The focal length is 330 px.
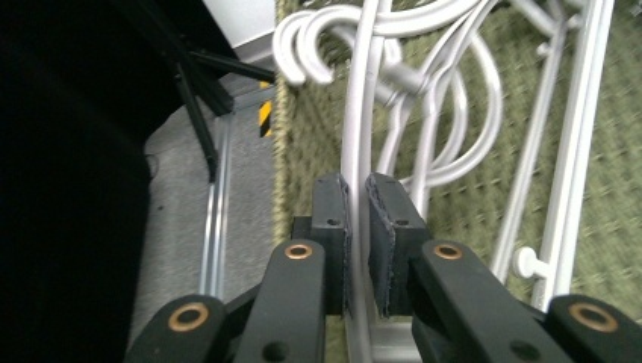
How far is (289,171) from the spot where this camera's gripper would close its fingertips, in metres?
0.052

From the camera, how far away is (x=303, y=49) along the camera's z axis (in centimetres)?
18.7

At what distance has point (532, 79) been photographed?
0.260m

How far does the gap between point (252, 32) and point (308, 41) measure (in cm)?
130.9

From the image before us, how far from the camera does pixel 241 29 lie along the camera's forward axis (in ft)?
4.377

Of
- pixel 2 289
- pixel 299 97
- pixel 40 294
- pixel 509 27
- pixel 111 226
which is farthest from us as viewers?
pixel 111 226

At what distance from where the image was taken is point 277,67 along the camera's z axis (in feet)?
0.612

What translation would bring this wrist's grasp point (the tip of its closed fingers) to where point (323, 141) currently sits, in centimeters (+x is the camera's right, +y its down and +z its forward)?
(-0.8, -3.7, 13.0)

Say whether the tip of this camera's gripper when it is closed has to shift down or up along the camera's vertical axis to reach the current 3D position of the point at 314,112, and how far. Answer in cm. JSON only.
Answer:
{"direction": "up", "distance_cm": 5.8}

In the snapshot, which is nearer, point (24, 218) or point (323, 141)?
point (323, 141)

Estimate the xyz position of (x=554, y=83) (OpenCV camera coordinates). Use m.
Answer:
(0.180, -0.076, 0.252)

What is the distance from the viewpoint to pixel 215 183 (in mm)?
1198

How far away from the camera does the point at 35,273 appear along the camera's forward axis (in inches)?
32.11

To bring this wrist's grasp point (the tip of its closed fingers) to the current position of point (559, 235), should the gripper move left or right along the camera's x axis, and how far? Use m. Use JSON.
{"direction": "right", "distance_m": 0.128}

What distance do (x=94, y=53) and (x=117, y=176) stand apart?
0.395 meters

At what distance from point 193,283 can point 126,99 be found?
68.8 centimetres

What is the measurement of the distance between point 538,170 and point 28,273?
42.16 inches

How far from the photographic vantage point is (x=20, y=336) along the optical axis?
2.510ft

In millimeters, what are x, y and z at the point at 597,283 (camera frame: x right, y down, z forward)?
(156, 58, 185)

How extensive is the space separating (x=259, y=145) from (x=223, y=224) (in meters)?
0.316

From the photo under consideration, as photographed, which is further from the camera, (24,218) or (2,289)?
(24,218)

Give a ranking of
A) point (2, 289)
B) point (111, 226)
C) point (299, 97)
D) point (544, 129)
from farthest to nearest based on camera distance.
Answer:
point (111, 226), point (2, 289), point (544, 129), point (299, 97)

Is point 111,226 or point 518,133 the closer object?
point 518,133

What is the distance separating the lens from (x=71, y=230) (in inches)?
36.55

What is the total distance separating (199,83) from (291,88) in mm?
1173

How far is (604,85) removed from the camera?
0.237m

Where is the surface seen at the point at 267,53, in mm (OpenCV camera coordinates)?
(-239, -563, 1442)
